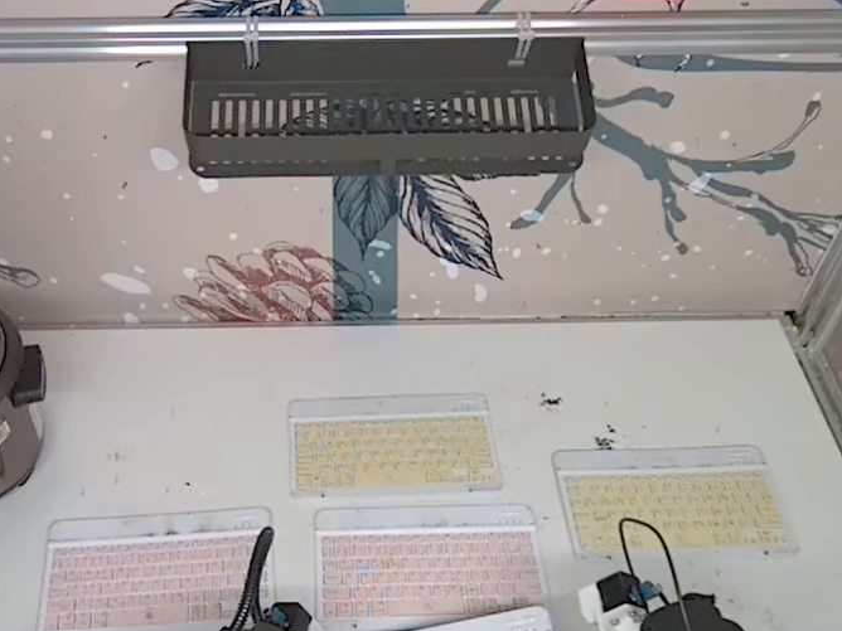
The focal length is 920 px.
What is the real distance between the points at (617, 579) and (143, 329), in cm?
75.4
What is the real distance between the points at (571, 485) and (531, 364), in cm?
19.8
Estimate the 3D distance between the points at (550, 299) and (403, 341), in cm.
20.8
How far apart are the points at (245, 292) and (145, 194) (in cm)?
19.2
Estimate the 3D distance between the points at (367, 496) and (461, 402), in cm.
18.3
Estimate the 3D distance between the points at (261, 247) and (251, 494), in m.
0.339
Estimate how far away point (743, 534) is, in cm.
101.6
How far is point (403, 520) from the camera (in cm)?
102.8
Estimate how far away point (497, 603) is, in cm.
96.6
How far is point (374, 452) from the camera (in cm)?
109.1
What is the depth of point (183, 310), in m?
1.265
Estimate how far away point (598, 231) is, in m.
1.174
